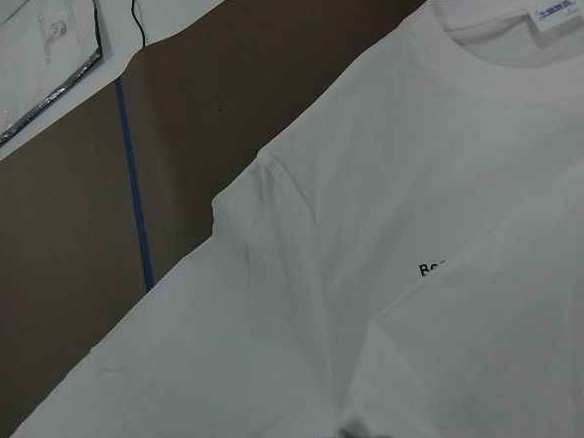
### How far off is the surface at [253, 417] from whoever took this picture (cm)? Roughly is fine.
36 centimetres

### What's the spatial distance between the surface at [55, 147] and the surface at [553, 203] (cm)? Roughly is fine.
53 centimetres

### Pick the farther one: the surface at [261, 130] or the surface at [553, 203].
the surface at [261, 130]

